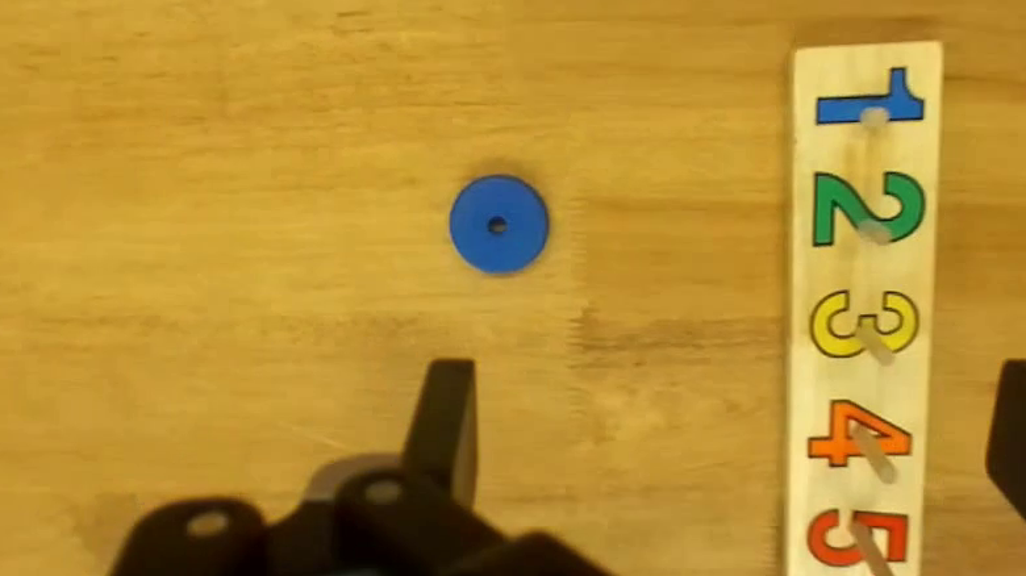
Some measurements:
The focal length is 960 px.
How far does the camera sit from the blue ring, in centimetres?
37.9 cm.
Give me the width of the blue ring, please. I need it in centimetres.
3.8 cm.
